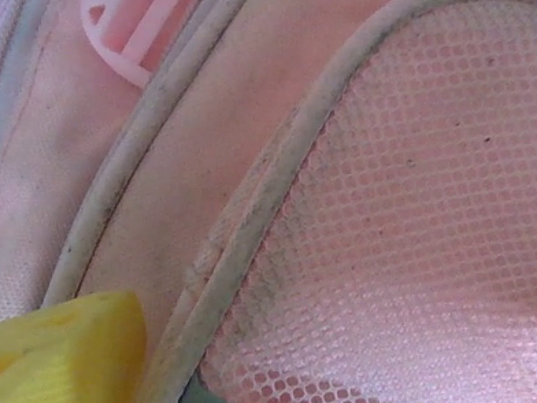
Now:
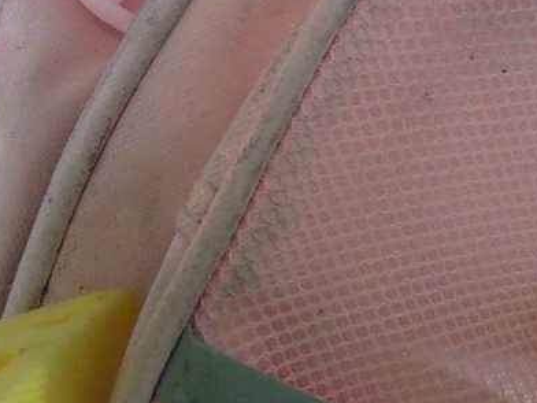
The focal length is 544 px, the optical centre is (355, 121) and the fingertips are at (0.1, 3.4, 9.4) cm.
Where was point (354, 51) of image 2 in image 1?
[347, 125]
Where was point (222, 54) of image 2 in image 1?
[228, 118]
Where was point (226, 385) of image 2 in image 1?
out of view
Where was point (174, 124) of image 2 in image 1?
[184, 180]
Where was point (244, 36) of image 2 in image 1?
[249, 102]
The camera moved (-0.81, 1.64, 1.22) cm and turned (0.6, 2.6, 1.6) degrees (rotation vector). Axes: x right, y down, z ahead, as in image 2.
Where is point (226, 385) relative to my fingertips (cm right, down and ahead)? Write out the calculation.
In image 1: out of view, so can't triangulate
Depth by eye: about 8.0 cm
Right of the camera = (x - centre x) * depth / focal length = (226 - 355) * 8.0 / 544 = -1.9 cm
Down from the camera = (y - centre y) * depth / focal length = (385 - 121) * 8.0 / 544 = 3.9 cm
Offset = (right, down, depth) - fingertips = (-1.9, 3.9, 8.0) - (0.1, 3.4, 9.4) = (-2.0, 0.5, -1.4) cm
Between the fingers? maybe
